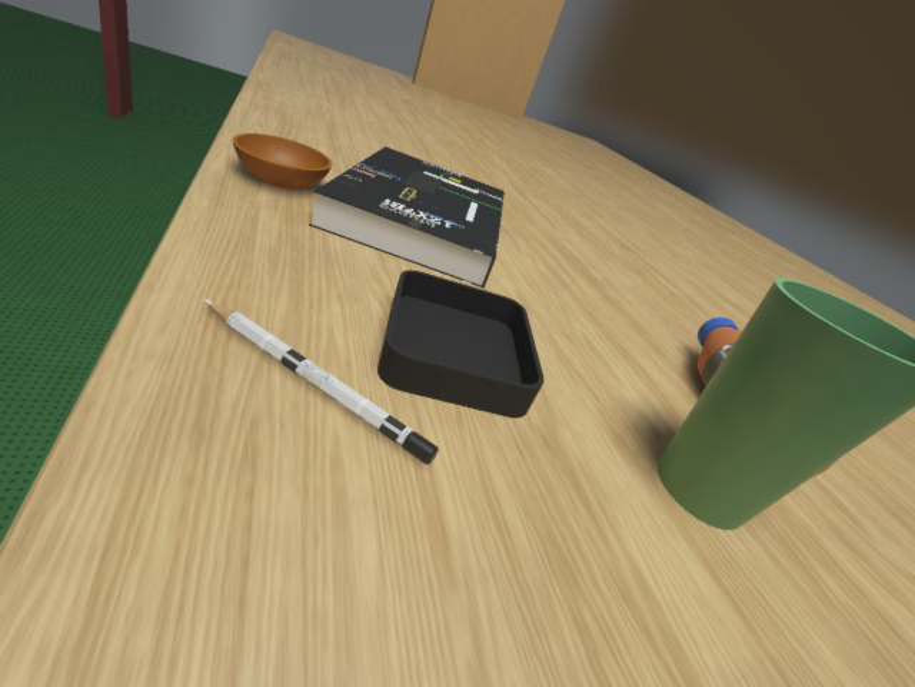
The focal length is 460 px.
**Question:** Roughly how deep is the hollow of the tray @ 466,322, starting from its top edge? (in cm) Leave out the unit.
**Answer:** 1.9

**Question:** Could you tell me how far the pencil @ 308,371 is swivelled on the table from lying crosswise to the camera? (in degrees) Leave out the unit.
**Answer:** 29

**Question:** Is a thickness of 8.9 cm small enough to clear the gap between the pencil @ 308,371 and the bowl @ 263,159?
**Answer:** yes

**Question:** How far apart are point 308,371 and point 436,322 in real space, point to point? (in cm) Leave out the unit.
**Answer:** 10.2

